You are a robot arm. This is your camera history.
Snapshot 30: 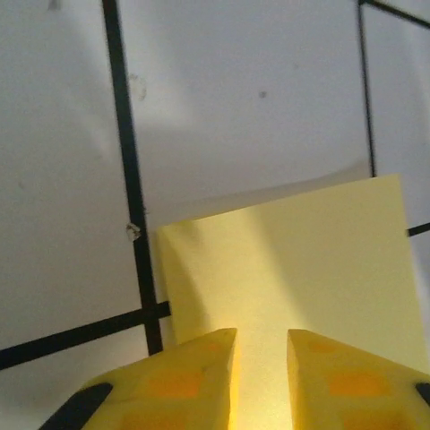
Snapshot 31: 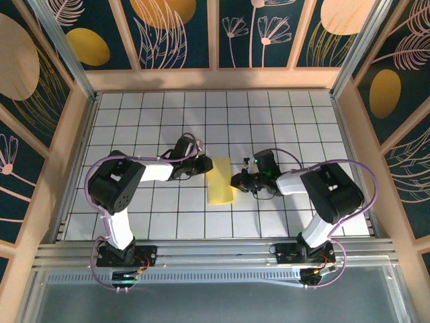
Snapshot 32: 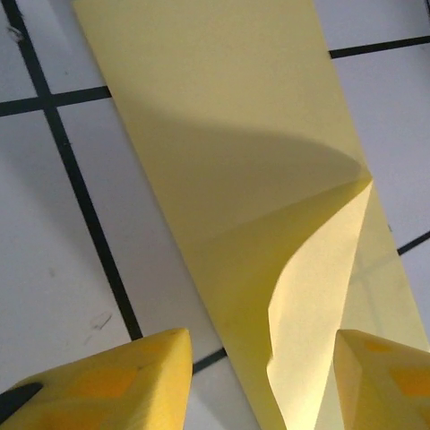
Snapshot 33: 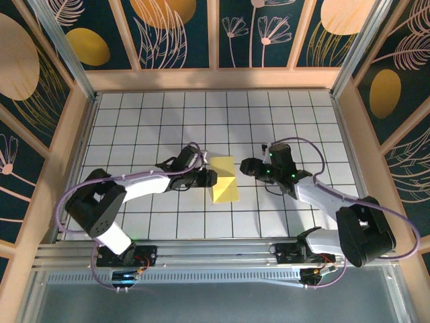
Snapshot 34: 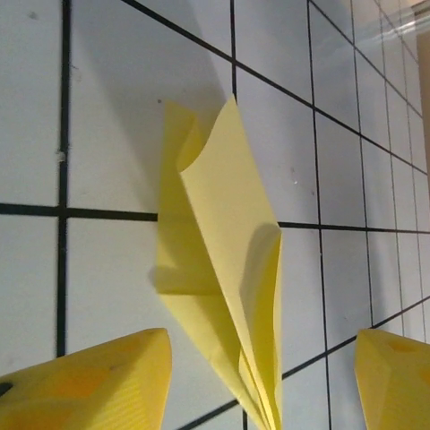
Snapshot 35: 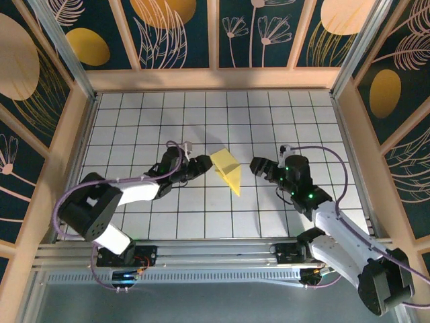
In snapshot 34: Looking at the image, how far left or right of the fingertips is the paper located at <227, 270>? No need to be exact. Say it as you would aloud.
two centimetres left
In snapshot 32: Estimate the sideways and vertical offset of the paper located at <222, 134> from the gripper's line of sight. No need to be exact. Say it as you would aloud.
one centimetre left, four centimetres up
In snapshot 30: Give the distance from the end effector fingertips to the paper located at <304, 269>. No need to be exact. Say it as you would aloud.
four centimetres
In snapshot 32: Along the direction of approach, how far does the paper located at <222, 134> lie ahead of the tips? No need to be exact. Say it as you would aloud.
seven centimetres
